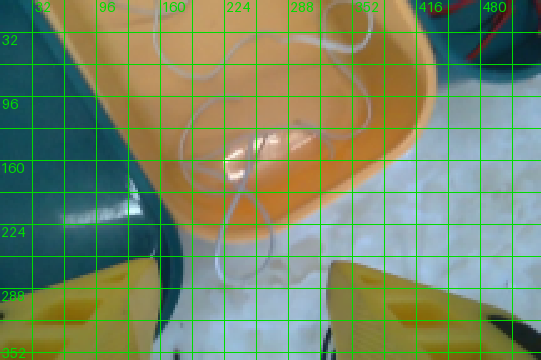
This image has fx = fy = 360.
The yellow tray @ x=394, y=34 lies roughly 17 cm from the fingertips.
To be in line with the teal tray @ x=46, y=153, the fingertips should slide 12 cm to the left.
